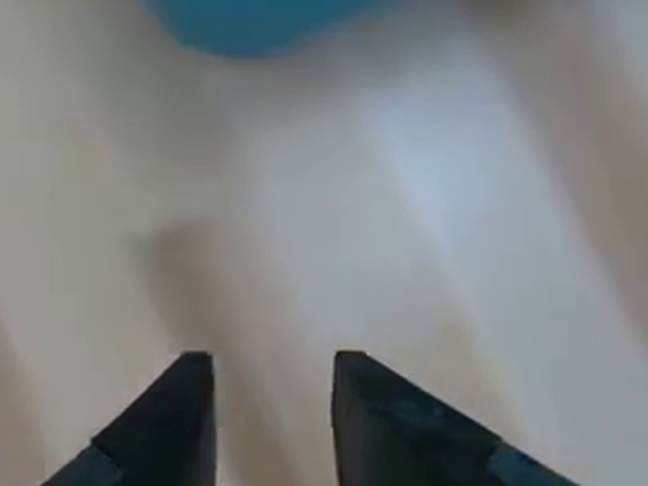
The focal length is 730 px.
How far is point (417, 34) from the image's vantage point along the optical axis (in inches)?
10.02

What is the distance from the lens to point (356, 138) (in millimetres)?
247

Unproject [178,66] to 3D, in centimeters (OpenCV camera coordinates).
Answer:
(-5.1, -6.1, 25.0)

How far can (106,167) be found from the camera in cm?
24.3

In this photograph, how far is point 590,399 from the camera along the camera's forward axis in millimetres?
234

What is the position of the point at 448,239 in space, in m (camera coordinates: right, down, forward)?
(0.038, -0.001, 0.242)

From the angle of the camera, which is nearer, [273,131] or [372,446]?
[372,446]

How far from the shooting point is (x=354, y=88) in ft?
0.822

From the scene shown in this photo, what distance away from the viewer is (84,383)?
0.230 m

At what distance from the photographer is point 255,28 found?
0.222 m

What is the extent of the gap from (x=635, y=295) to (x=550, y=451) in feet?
0.177

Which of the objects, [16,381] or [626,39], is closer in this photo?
[16,381]

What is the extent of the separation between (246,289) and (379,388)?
0.486 ft

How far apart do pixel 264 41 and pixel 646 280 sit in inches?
5.47

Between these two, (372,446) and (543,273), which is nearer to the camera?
(372,446)

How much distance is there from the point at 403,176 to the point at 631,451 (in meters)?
0.106

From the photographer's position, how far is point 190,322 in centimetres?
23.5

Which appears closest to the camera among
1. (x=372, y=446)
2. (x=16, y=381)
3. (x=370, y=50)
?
(x=372, y=446)

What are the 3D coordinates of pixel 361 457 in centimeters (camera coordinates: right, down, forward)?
(0.4, 2.6, 9.0)

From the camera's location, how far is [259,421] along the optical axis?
0.754ft

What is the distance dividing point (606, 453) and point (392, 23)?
151 mm

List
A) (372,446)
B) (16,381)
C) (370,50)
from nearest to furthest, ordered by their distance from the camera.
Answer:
(372,446) < (16,381) < (370,50)

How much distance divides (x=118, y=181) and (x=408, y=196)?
9.6cm
